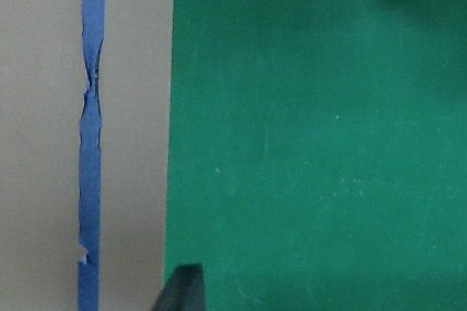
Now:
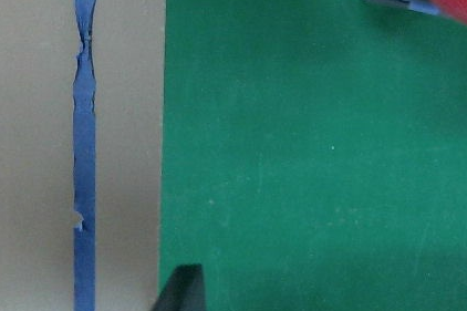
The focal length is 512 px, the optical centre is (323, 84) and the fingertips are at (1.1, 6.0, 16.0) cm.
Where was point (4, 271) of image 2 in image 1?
[8, 305]
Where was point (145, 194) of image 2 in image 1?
[148, 225]
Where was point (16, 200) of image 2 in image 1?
[21, 235]
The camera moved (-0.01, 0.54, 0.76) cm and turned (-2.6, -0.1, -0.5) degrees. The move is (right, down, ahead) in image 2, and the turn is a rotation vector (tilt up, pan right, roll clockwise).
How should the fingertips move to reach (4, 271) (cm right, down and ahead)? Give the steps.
Same point in image 1: (8, 305)
Lens distortion: small
Without the rotation = (8, 305) rotated by (2.6, 0.1, 0.5) degrees = (13, 275)
Shift in x = 13 − 4 = 9 px, too small to triangulate
Estimated depth ≈ 24.5 cm
Right of the camera = (x − centre x) × depth / focal length = (4 − 323) × 24.5 / 512 = -15.3 cm
Down from the camera = (y − centre y) × depth / focal length = (271 − 84) × 24.5 / 512 = 8.9 cm
From the fingertips = (right, down, depth) − fingertips = (-15.3, 8.9, 24.5) − (1.1, 6.0, 16.0) = (-16.4, 2.9, 8.5) cm
Is that point where the fingertips would close? no
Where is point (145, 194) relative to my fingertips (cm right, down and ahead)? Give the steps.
Same point in image 1: (148, 225)
Lens distortion: small
Without the rotation = (148, 225) rotated by (2.6, 0.1, 0.5) degrees = (150, 199)
Shift in x = 150 − 145 = 5 px, too small to triangulate
Estimated depth ≈ 24.3 cm
Right of the camera = (x − centre x) × depth / focal length = (145 − 323) × 24.3 / 512 = -8.4 cm
Down from the camera = (y − centre y) × depth / focal length = (194 − 84) × 24.3 / 512 = 5.2 cm
From the fingertips = (right, down, depth) − fingertips = (-8.4, 5.2, 24.3) − (1.1, 6.0, 16.0) = (-9.5, -0.8, 8.3) cm
Is that point where the fingertips would close? no
